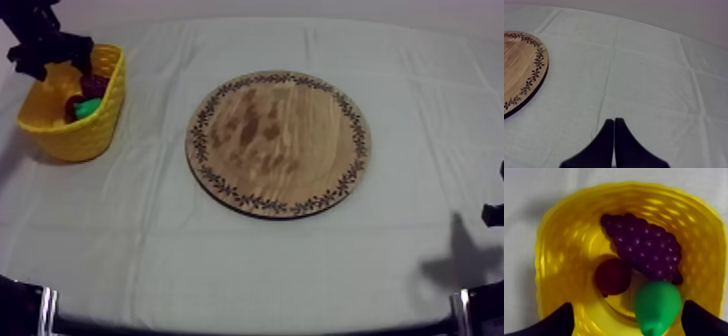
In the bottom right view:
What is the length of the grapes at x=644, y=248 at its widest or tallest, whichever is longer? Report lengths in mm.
127 millimeters.
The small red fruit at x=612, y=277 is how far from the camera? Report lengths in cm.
23.4 centimeters or so.
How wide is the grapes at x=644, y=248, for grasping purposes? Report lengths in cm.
Best guess: 6.3 centimeters.
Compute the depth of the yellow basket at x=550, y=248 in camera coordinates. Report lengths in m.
About 0.176 meters.
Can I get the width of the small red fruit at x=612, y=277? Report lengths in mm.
It measures about 54 millimeters.
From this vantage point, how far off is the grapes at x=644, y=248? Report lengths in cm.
22.1 centimeters from the camera.
